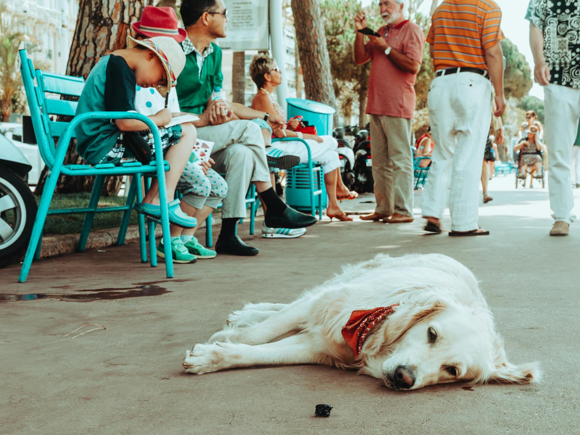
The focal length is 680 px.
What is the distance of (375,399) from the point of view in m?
2.26

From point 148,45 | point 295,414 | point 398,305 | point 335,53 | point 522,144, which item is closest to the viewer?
point 295,414

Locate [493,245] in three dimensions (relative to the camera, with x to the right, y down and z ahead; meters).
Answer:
(1.86, 0.26, 6.26)

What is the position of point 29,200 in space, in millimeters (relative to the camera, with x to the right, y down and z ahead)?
(-1837, -123, 4804)

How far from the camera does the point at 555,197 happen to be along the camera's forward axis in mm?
6911

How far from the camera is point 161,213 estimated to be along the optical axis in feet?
14.7

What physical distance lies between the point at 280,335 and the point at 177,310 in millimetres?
931

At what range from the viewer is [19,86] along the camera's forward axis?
161ft

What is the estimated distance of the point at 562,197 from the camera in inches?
270

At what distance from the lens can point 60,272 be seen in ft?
15.3

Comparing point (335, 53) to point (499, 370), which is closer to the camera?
point (499, 370)

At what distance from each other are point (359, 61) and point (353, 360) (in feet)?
20.9

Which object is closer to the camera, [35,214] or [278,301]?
[278,301]

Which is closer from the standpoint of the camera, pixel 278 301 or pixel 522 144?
pixel 278 301

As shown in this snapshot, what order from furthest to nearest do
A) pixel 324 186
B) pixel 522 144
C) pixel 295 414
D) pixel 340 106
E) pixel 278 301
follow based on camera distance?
pixel 340 106 → pixel 522 144 → pixel 324 186 → pixel 278 301 → pixel 295 414

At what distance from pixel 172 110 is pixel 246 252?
1.33 metres

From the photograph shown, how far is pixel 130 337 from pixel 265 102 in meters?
4.51

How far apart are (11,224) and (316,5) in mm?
11358

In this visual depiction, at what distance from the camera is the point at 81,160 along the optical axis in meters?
7.65

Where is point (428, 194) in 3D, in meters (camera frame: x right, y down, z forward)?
(1.44, -0.23, 7.10)

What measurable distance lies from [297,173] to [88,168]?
15.3 feet

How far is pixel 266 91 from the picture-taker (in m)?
7.37

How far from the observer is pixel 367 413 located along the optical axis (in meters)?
2.13
